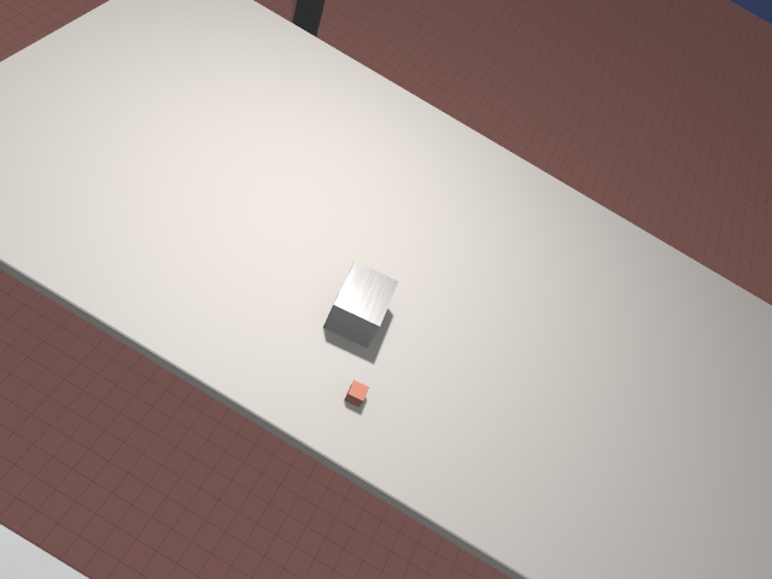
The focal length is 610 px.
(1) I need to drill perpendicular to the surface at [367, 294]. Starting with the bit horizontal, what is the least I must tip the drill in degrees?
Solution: About 90°.
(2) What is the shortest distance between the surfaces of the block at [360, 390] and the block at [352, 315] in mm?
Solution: About 72 millimeters.
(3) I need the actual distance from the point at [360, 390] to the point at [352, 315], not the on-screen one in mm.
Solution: About 107 millimeters.
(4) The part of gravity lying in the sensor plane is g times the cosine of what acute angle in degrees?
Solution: About 53°.
